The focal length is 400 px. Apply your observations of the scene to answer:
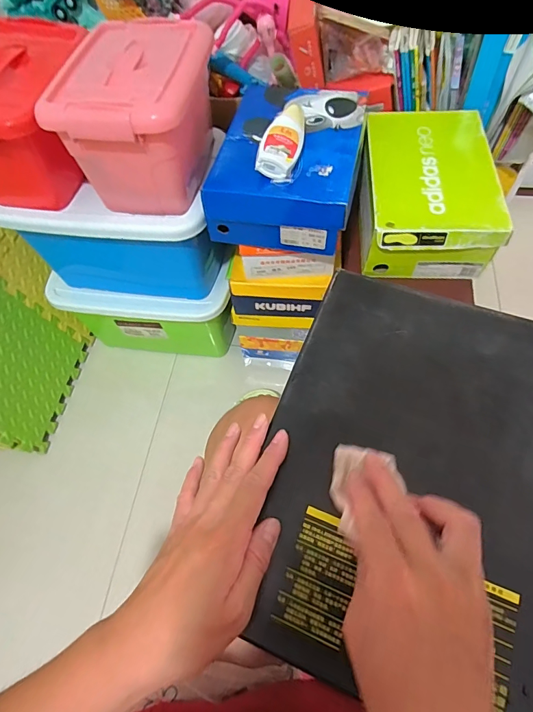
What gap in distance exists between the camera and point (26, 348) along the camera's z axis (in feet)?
2.95

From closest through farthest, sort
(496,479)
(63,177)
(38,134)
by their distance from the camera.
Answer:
(496,479)
(38,134)
(63,177)

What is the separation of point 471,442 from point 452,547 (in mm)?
94

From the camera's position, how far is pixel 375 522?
0.779 feet

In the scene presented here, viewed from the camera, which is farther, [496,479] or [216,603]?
[496,479]

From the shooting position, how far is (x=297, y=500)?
28.5 cm

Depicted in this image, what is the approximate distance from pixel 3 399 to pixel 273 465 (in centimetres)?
79.4

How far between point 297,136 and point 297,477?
499mm

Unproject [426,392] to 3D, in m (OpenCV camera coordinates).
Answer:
(0.123, 0.028, 0.308)

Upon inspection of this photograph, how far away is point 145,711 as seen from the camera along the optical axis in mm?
315

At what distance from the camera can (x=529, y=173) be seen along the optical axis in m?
1.22

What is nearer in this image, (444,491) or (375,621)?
(375,621)

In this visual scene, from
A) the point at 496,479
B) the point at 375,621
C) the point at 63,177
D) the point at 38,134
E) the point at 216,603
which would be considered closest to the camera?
the point at 375,621

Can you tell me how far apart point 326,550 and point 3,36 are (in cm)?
84.1

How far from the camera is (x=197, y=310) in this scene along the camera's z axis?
83.7cm

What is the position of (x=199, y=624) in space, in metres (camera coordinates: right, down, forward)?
(-0.037, 0.150, 0.225)

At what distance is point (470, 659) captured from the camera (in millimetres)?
192

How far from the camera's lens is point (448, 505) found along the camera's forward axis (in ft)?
0.78

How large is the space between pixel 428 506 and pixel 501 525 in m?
0.07

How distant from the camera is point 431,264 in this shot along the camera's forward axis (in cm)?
64.8

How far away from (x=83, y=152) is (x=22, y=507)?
0.82 metres

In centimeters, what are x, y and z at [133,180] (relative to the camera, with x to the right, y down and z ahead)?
(-19.3, -25.4, 58.3)

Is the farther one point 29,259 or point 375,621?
point 29,259
